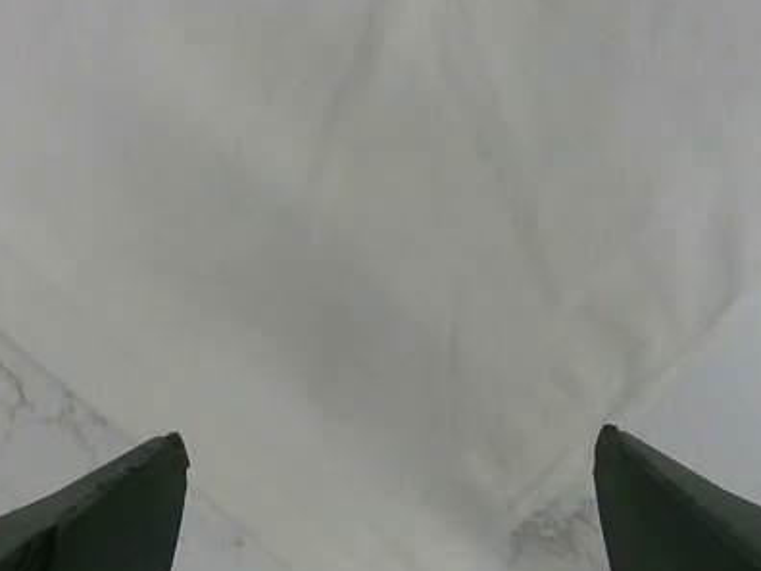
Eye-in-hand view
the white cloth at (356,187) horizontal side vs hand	left
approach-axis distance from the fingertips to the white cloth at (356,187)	11.0 cm
